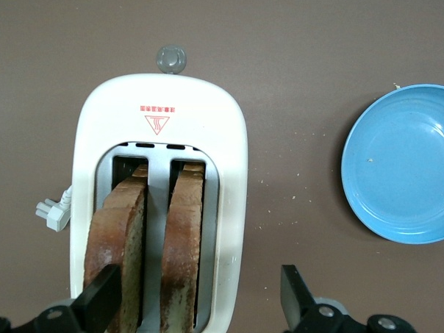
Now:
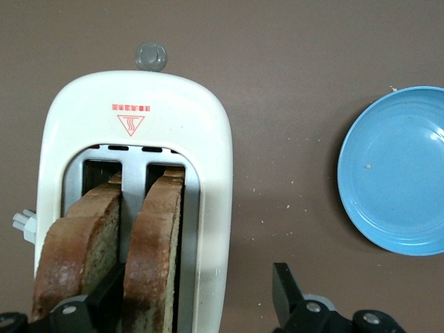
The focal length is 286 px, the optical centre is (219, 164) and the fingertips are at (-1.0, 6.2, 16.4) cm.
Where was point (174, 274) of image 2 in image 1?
[198, 259]
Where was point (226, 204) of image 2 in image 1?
[242, 197]
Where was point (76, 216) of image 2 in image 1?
[111, 207]
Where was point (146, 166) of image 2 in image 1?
[170, 162]
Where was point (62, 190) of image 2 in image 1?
[95, 183]
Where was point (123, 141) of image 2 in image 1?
[150, 139]
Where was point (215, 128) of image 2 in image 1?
[233, 127]
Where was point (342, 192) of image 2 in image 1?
[345, 185]
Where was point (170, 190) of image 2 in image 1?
[193, 184]
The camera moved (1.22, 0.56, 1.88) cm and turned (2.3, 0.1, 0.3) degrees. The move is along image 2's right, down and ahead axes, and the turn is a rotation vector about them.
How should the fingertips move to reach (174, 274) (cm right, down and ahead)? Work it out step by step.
Same point in image 1: (198, 259)
Lens distortion: small
With the camera's turn undone = (198, 259) rotated by (-2.3, -0.1, -0.3) degrees = (198, 272)
Shift in x = 198 - 174 = 24 px
Pixels from centre = 198 - 219 = -21 px
Depth = (focal length × move right - pixels from centre × move ahead) / shift = (286 × 1.22 - (-21) × 1.88) / 24 = (348.92 - (-39.48)) / 24 = 388.4 / 24 = 16.2 cm
Right of the camera = (x - centre x) × depth / focal length = (174 - 219) × 16.2 / 286 = -2.5 cm
Down from the camera = (y - centre y) × depth / focal length = (274 - 164) × 16.2 / 286 = 6.2 cm
From the fingertips = (right, down, depth) - fingertips = (-2.5, 6.2, 16.2) - (-1.0, 6.2, 16.4) = (-1.5, 0.0, -0.2) cm
Is that point where the fingertips would close? yes
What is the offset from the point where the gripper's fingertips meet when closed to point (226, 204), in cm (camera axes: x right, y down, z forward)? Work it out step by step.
Same point in image 1: (242, 197)
Lens distortion: small
With the camera's turn undone = (242, 197) rotated by (-2.3, -0.1, -0.3) degrees = (242, 209)
Shift in x = 242 - 226 = 16 px
Pixels from centre = 242 - 219 = 23 px
Depth = (focal length × move right - pixels from centre × move ahead) / shift = (286 × 1.22 - 23 × 1.88) / 16 = (348.92 - 43.24) / 16 = 305.68 / 16 = 19.1 cm
Right of the camera = (x - centre x) × depth / focal length = (226 - 219) × 19.1 / 286 = 0.5 cm
Down from the camera = (y - centre y) × depth / focal length = (204 - 164) × 19.1 / 286 = 2.7 cm
From the fingertips = (right, down, depth) - fingertips = (0.5, 2.7, 19.1) - (-1.0, 6.2, 16.4) = (1.5, -3.5, 2.7) cm
Is that point where the fingertips would close? no
